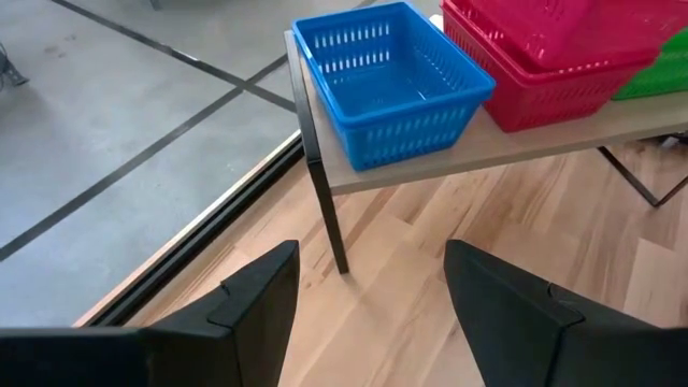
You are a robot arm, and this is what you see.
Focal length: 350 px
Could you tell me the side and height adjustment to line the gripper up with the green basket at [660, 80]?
27 centimetres right and 5 centimetres up
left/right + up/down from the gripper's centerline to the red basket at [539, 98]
14 centimetres right and 4 centimetres up
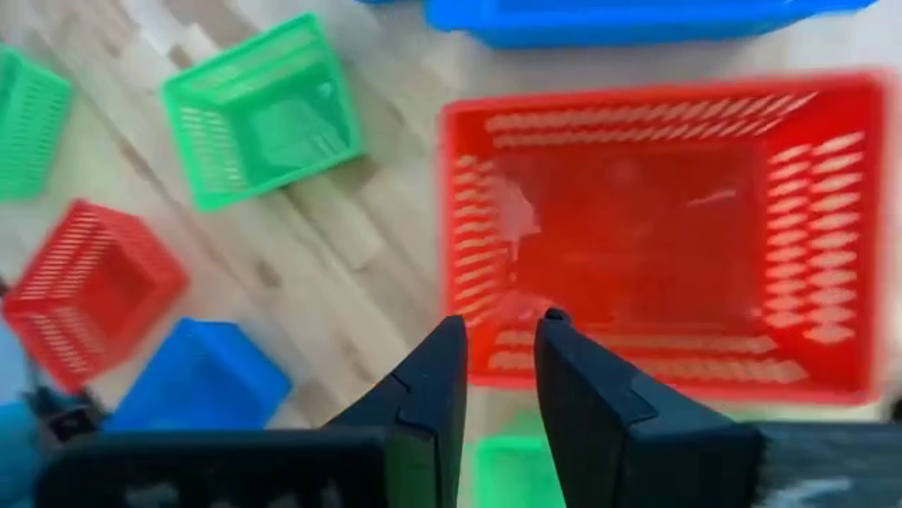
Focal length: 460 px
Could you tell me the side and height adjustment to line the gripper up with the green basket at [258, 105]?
20 centimetres left and 4 centimetres up
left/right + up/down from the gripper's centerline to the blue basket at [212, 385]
26 centimetres left and 22 centimetres down
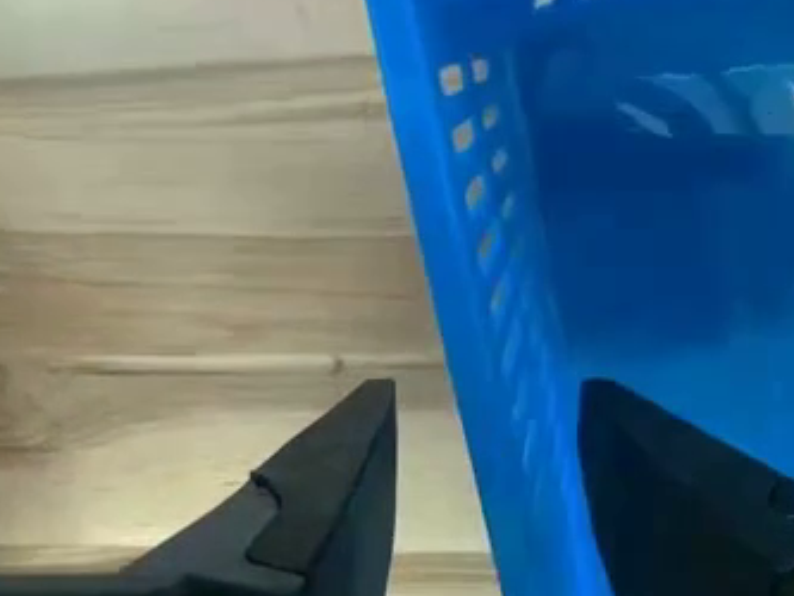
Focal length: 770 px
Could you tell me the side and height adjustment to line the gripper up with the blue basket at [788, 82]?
5 centimetres right and 4 centimetres up
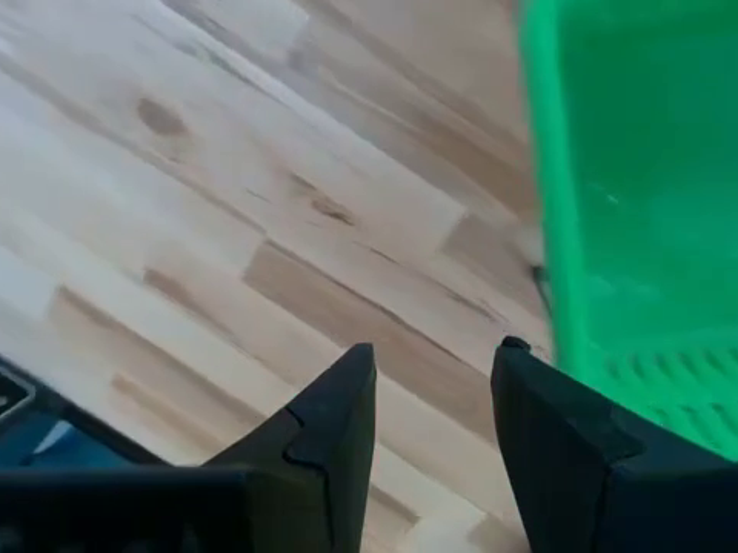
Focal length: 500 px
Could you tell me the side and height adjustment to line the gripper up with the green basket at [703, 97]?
17 centimetres right and 5 centimetres up
